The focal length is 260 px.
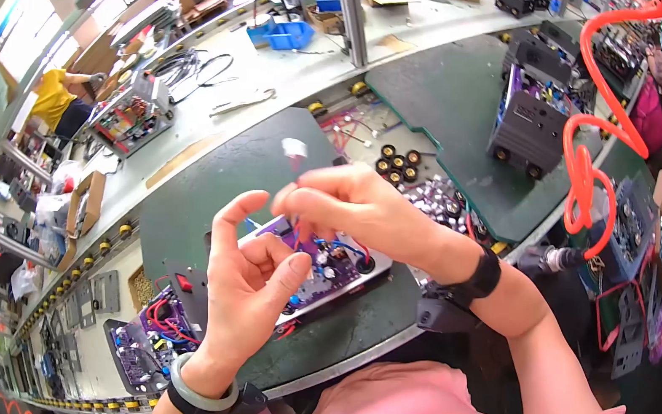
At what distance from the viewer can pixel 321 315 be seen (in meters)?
0.419

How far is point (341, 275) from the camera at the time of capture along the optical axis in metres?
0.321

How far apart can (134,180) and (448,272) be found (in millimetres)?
931

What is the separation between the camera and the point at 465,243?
0.196 m

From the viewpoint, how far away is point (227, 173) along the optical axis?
23.76 inches

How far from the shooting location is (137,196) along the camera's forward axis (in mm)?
659

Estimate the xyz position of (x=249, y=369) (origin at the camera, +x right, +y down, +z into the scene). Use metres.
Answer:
(-0.163, 0.327, 0.427)

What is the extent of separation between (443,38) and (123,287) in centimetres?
141.4

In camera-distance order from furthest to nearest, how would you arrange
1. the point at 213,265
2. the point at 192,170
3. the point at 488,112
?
the point at 192,170 > the point at 488,112 > the point at 213,265

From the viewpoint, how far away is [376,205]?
0.181m

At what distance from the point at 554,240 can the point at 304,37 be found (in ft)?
3.187

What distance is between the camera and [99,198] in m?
0.672

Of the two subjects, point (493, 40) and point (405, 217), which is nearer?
point (405, 217)

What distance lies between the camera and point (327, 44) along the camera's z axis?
0.750 meters

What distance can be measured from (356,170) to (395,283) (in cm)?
31.4

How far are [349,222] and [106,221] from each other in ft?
3.103

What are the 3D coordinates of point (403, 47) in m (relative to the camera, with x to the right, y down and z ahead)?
(0.232, -0.509, 0.688)

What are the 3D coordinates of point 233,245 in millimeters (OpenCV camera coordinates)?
(-76, 30, 190)

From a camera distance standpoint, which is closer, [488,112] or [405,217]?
[405,217]

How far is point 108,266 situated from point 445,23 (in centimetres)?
156.1

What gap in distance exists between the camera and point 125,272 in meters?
0.669

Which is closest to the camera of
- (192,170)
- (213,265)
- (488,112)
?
(213,265)
